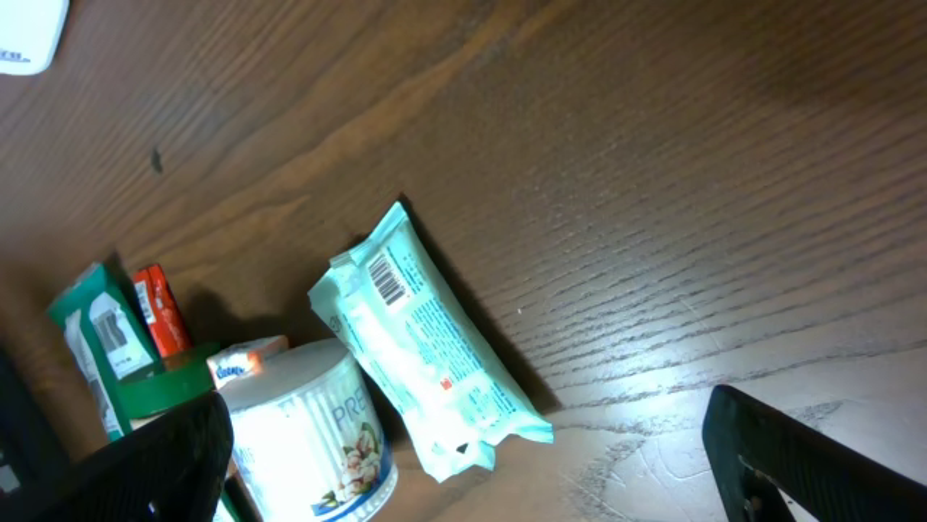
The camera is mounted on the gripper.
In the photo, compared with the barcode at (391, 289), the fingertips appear lower.
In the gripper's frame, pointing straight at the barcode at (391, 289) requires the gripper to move down.
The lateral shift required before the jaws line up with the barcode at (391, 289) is 1.3 in left.
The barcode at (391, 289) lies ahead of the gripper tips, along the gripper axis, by 5.2 in.
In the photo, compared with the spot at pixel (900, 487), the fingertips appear higher.
